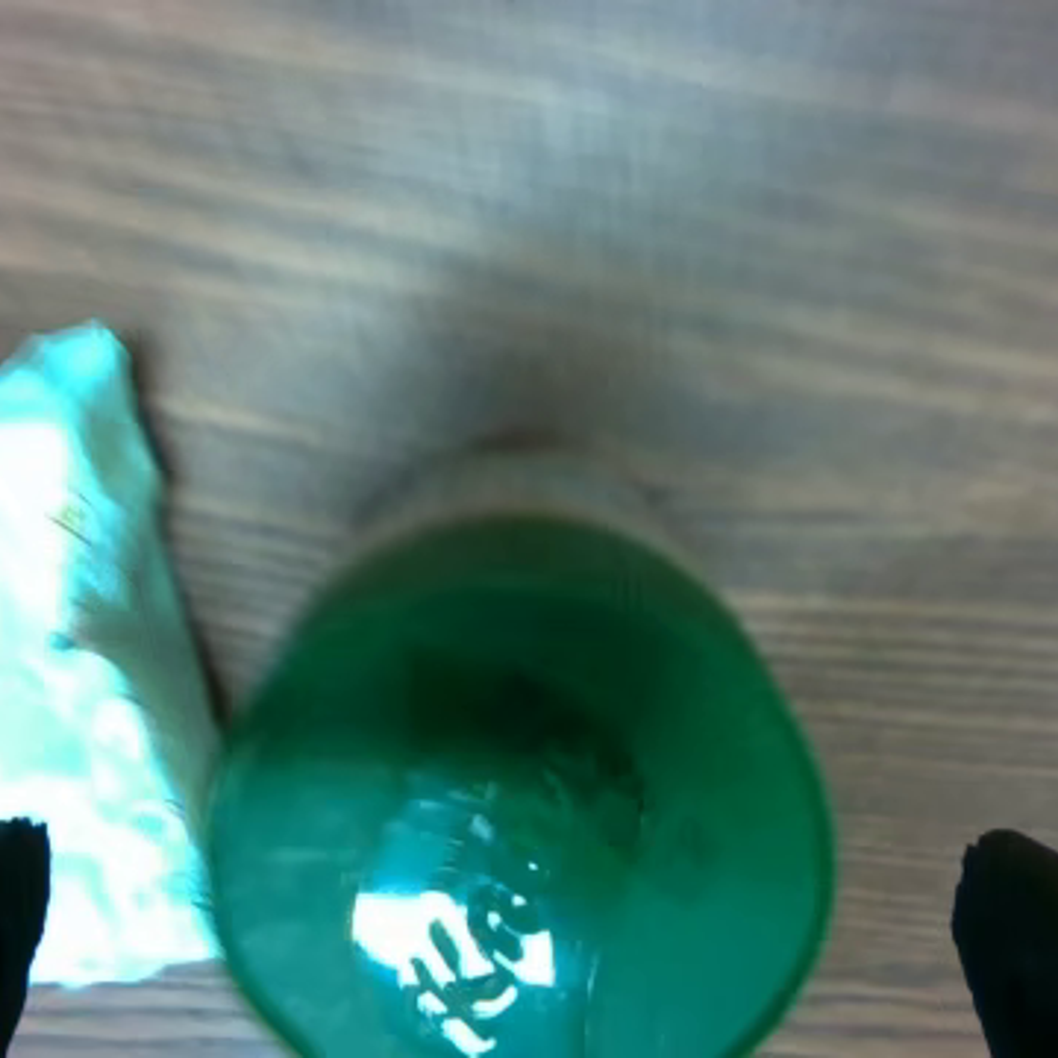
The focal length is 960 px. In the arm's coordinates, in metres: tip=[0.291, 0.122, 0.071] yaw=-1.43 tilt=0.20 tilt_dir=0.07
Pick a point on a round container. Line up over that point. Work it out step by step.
Round container: at (524, 841)
Spot straight below the gripper: (503, 875)
Gap right in the picture ≈ 0.001 m
Gap up in the picture ≈ 0.010 m
Picture right, in the arm's axes = (cos(yaw), sin(yaw)) = (cos(-1.43), sin(-1.43)) = (0.140, -0.990)
Picture up, in the arm's axes = (-sin(yaw), cos(yaw)) = (0.990, 0.140)
Move = gap right · picture right + gap up · picture up = 0.001 · (0.140, -0.990) + 0.010 · (0.990, 0.140) = (0.010, 0.000) m
Target = tip + move = (0.291, 0.122) + (0.010, 0.000) = (0.301, 0.122) m
Length of the move = √(0.010² + 0.000²) = 0.010 m
Already lined up (within 0.02 m)? 0.010 < 0.02, so yes
